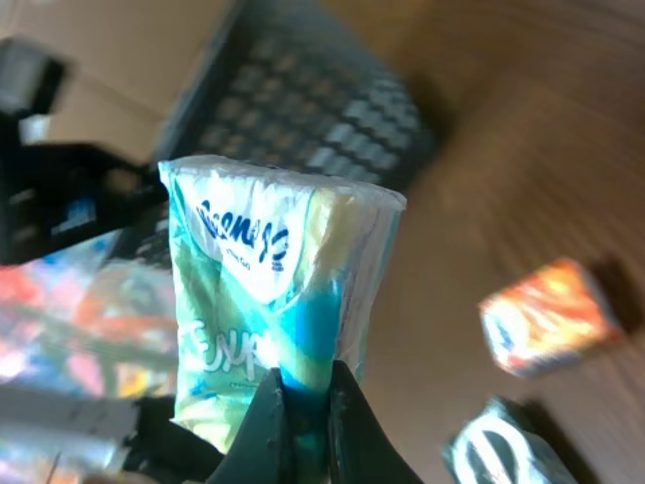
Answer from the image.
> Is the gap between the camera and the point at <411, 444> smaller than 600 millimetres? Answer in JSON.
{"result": true}
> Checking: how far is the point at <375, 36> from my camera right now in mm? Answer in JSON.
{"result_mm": 835}
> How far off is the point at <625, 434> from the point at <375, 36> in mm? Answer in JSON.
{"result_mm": 769}
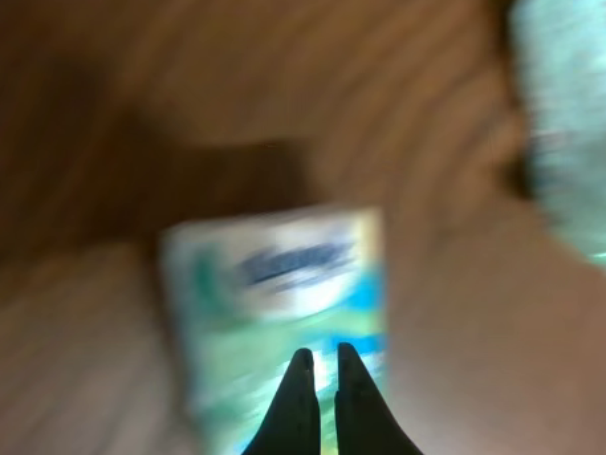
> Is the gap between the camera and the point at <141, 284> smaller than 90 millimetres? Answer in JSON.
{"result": false}
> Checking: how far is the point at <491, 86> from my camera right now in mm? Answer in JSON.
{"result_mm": 168}
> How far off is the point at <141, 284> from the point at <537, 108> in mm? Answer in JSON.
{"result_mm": 156}
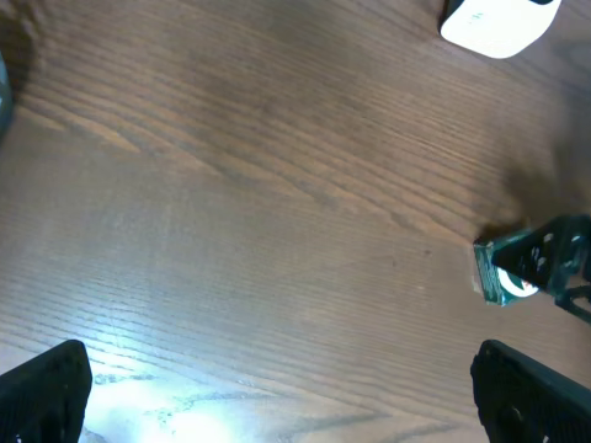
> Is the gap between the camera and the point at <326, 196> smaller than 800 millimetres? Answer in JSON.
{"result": true}
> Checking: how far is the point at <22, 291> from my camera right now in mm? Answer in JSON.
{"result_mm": 309}
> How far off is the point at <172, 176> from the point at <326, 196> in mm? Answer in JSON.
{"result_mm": 142}
